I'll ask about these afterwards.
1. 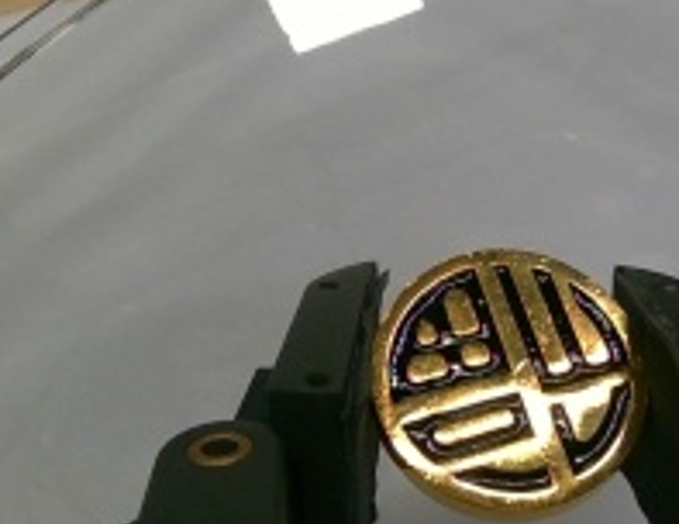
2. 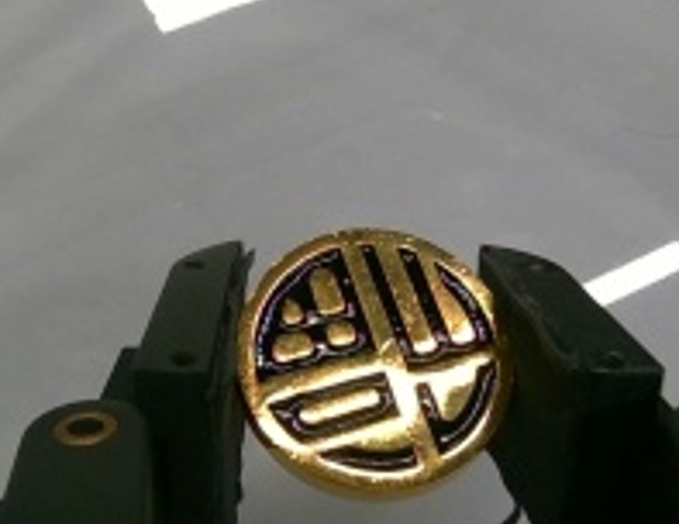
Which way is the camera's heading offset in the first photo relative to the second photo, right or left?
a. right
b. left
b. left

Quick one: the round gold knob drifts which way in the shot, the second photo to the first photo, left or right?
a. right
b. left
a. right

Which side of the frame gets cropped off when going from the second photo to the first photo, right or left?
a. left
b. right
b. right

